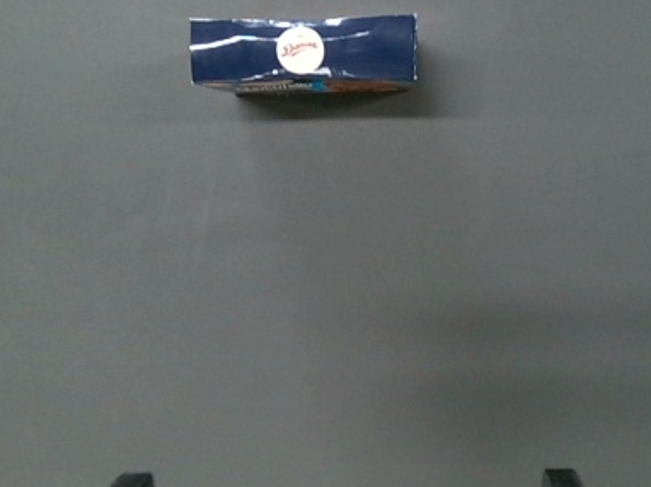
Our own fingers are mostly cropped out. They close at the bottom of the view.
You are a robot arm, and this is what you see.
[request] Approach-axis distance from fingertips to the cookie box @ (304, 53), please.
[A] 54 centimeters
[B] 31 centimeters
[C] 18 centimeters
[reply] B
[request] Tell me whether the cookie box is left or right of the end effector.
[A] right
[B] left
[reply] B
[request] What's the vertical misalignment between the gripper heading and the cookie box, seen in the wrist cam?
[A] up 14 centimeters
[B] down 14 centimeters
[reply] A
